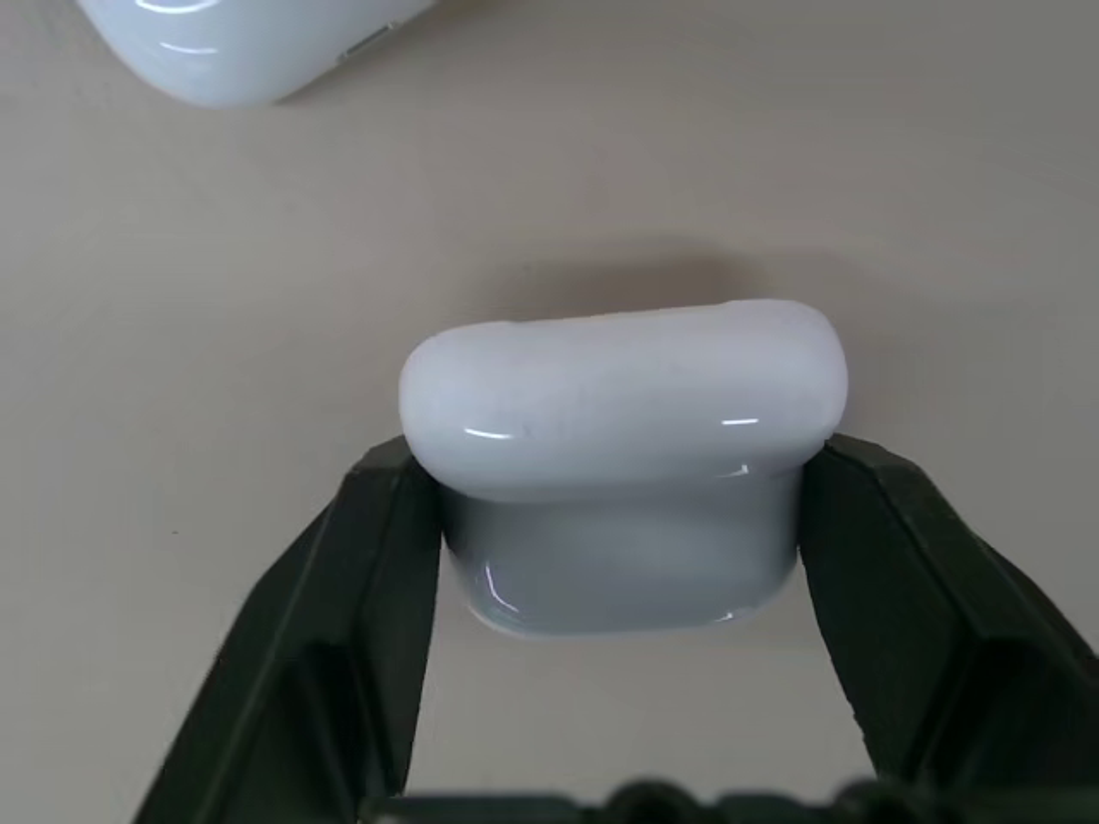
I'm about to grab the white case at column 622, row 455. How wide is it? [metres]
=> The physical width of the white case at column 622, row 455 comes out to 0.044 metres.
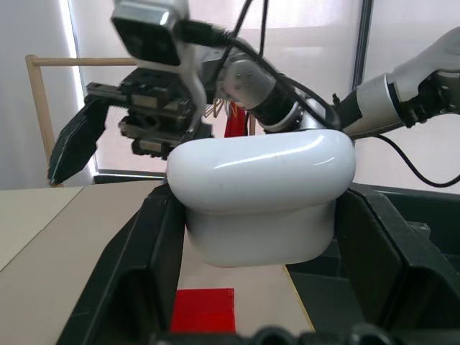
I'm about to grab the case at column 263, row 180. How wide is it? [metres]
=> The physical width of the case at column 263, row 180 comes out to 0.045 metres.
